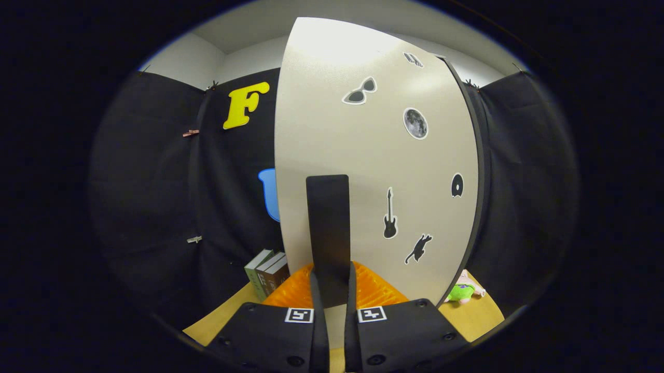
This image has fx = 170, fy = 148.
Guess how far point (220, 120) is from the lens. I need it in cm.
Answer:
61.2cm
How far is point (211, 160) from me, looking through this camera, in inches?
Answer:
24.6in
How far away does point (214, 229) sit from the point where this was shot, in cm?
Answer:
65.3cm
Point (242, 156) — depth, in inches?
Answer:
25.0in
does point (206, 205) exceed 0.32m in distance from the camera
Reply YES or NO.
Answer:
YES
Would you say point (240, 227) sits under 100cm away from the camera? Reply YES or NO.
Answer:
YES
